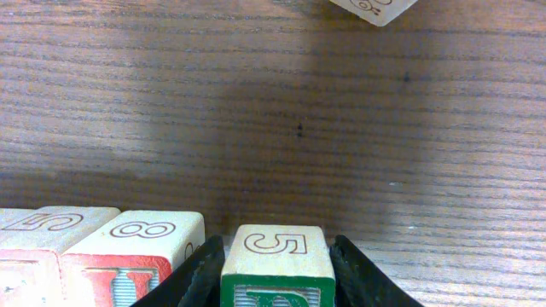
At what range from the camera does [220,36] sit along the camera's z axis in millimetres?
90

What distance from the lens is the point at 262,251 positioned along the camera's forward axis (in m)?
0.080

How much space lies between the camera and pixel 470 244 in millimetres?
99

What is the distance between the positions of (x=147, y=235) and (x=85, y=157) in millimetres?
41

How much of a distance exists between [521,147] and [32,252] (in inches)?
5.96

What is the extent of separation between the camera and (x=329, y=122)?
9.3 cm

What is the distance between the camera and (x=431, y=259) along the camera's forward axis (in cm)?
10.1

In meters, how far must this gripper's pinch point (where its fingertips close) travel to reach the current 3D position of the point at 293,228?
0.011

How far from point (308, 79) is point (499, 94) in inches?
2.48

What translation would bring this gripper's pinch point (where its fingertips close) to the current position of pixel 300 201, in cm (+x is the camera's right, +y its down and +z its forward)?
(1.0, -1.7, 0.3)

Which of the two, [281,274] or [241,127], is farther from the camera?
[241,127]

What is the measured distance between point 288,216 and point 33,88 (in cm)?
9.9

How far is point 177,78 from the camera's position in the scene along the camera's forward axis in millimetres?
92

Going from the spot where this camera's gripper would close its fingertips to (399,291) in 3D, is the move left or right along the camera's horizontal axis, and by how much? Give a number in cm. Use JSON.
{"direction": "right", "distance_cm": 2.8}

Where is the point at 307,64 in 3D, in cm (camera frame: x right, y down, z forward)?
(1.1, -2.9, 9.0)

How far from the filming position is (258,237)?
0.088 metres

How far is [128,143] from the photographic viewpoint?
0.318ft

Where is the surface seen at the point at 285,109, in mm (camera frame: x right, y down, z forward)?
(3, -15, 93)

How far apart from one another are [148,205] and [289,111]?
62 millimetres

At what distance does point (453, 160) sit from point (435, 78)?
0.095ft

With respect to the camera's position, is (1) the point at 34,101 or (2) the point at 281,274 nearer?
(2) the point at 281,274

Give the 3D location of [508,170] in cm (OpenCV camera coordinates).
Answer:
(8.0, 0.6, 9.4)

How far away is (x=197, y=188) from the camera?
0.325ft
